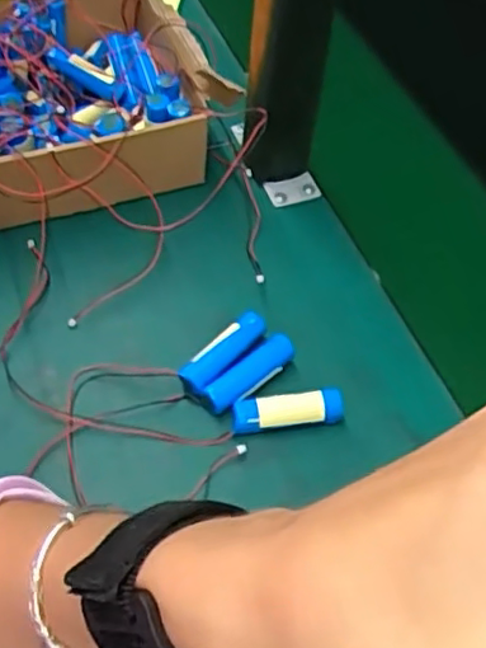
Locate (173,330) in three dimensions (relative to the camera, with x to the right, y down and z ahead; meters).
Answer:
(-0.047, 0.004, 0.488)

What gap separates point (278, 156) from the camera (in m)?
0.575

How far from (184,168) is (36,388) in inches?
7.98

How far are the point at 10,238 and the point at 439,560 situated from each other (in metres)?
0.442

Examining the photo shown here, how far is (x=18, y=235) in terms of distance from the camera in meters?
0.529

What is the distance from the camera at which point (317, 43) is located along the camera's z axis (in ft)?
1.638

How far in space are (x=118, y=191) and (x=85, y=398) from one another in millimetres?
164

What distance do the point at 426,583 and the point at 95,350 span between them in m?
0.359

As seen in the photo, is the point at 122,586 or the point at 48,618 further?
the point at 48,618

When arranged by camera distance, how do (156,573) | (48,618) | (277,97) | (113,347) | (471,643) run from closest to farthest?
(471,643) < (156,573) < (48,618) < (113,347) < (277,97)

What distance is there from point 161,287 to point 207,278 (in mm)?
34

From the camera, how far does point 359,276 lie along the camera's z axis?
1.798 feet

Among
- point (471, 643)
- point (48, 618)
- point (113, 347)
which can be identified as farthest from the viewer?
point (113, 347)

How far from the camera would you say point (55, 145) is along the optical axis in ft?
1.600

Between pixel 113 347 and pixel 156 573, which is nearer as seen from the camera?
pixel 156 573

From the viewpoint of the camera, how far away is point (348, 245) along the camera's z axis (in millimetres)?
562

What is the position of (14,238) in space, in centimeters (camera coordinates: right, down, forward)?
(-16.8, -6.3, 52.8)

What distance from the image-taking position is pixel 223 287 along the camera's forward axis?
51.3 centimetres

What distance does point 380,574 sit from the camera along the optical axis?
0.524 ft

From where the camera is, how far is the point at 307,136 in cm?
56.5

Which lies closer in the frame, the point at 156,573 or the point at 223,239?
the point at 156,573

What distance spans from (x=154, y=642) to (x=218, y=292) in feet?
1.050

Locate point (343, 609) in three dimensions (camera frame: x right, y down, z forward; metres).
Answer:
(0.021, 0.060, 0.162)
